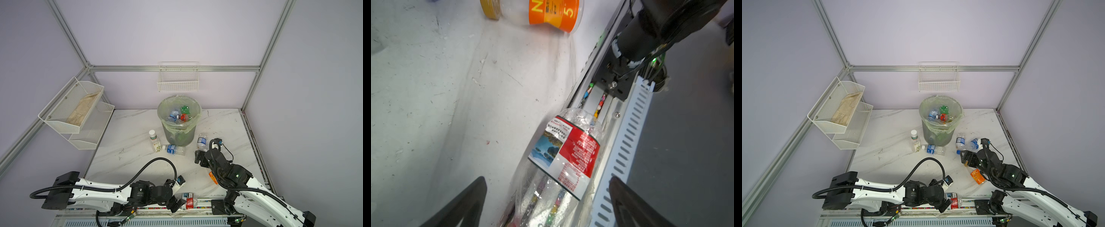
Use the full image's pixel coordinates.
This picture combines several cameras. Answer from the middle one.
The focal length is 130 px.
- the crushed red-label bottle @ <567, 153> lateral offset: 22 millimeters to the right
